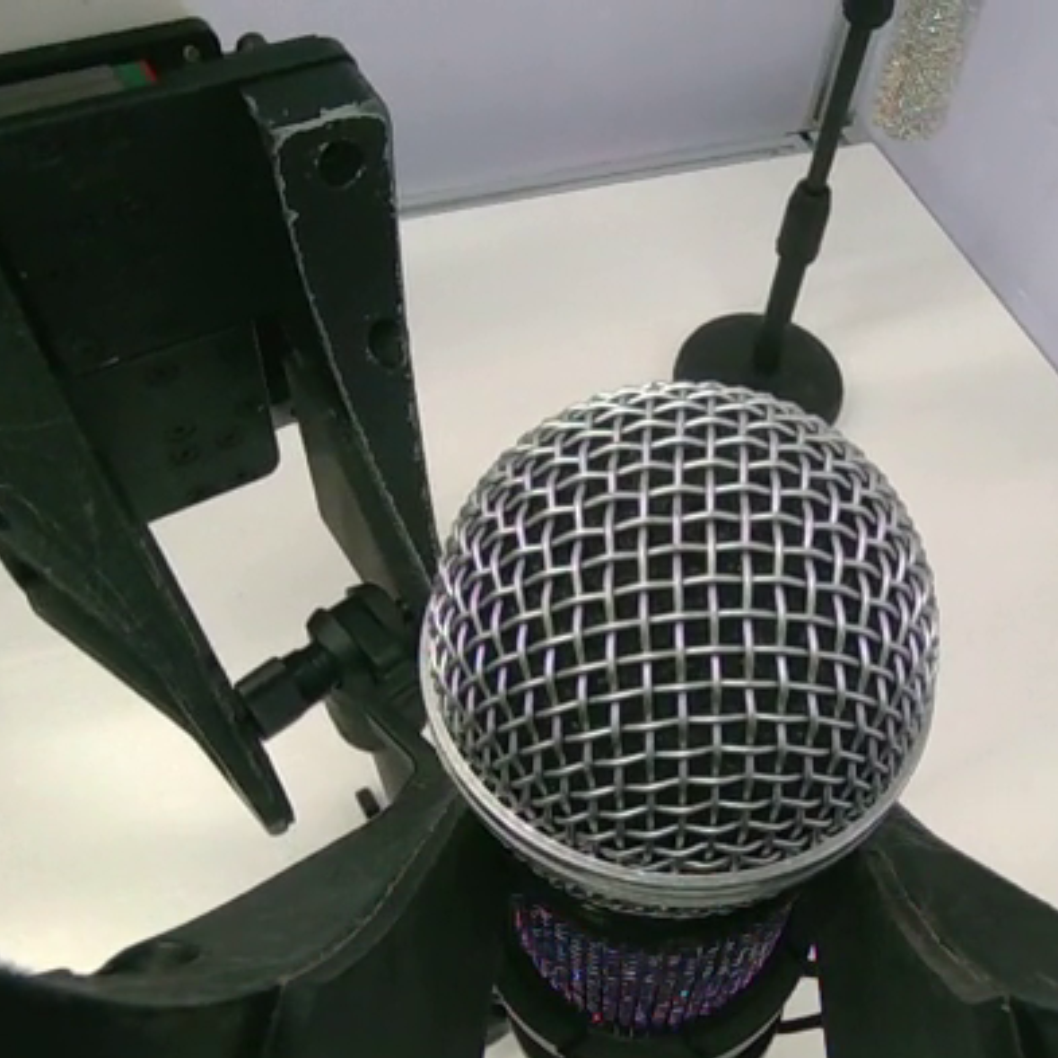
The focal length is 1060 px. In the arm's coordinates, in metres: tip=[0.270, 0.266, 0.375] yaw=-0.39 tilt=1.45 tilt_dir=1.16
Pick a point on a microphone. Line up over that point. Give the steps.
Microphone: at (682, 620)
Spot straight below the gripper: (657, 771)
Offset right in the picture: about -0.006 m (measured parallel to the ground, though from here the point appears right of the landing spot)
Offset up in the picture: about -0.013 m (measured parallel to the ground, though from here the point appears above the landing spot)
Picture right, in the arm's axes = (cos(yaw), sin(yaw)) = (cos(-0.39), sin(-0.39)) = (0.925, -0.380)
Picture up, in the arm's axes = (-sin(yaw), cos(yaw)) = (0.380, 0.925)
Move = offset right * picture right + offset up * picture up = -0.006 * (0.925, -0.380) + (-0.013) * (0.380, 0.925) = (-0.010, -0.010) m
Goal = tip + move = (0.270, 0.266) + (-0.010, -0.010) = (0.260, 0.256) m
Distance to move = sqrt((-0.010)^2 + (-0.010)^2) = 0.014 m
Lined up before the move (within 0.02 m)? 0.014 < 0.02, so yes
